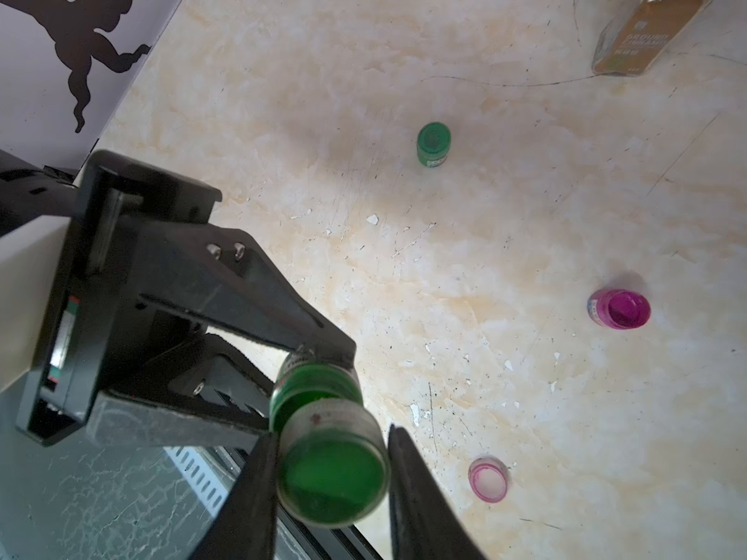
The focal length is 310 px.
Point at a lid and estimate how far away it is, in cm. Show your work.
Position in the image: (335, 461)
Endpoints: (330, 527), (339, 399)
Size in pixels = √((339 - 330)² + (527 - 399)²) = 128 px
Real size ≈ 3.5 cm
Depth = focal length · real size / size in pixels = 310 · 3.5 / 128 = 8.5 cm
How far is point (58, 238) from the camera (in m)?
0.10
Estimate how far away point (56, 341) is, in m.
0.10
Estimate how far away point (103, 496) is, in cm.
44.6
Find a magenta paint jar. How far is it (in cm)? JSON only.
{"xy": [618, 308], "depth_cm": 27.4}
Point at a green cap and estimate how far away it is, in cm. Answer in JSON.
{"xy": [434, 136], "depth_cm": 32.0}
